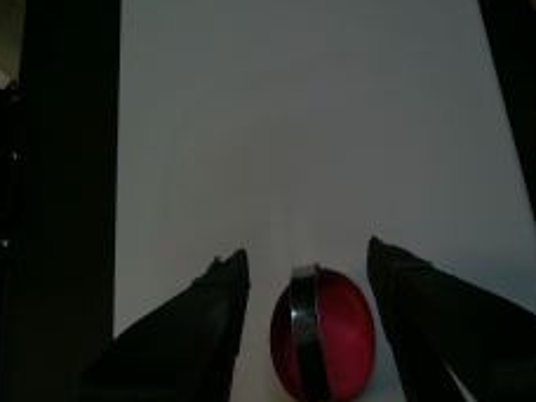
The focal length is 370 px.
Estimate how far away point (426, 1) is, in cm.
23.9
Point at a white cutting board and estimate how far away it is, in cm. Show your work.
Position in the image: (313, 92)
Edge pixels: (118, 220), (532, 220)
Span in pixels = 532 - 118 = 414 px
True span ≈ 26.0 cm
Depth = focal length · true span / span in pixels = 370 · 26.0 / 414 = 23.2 cm
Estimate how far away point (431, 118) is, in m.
0.220
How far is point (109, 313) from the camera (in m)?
0.252
